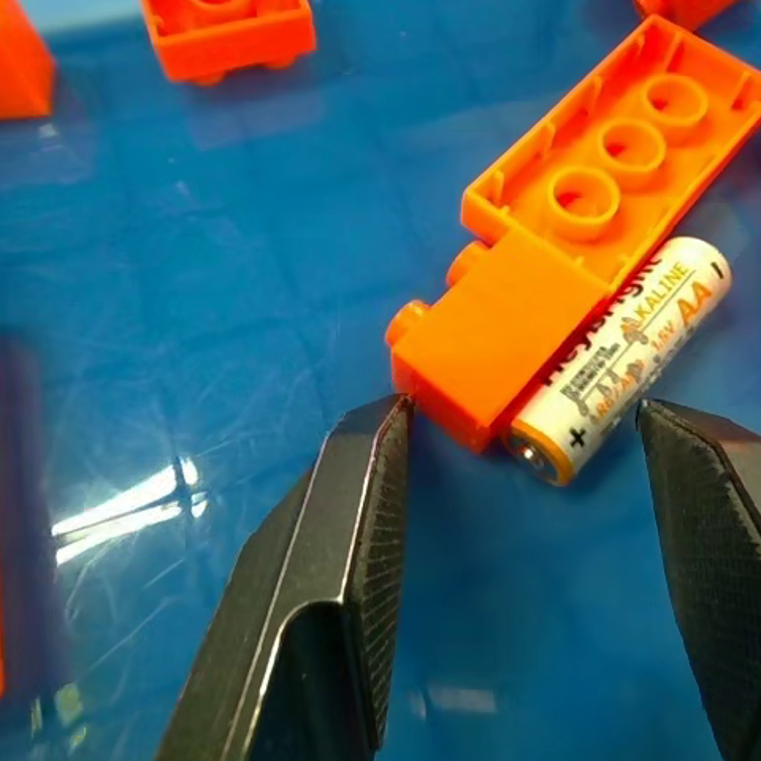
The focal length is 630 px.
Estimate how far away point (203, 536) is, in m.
0.098
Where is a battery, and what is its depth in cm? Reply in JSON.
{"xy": [582, 400], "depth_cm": 9.7}
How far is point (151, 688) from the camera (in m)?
0.089
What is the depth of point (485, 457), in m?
0.107
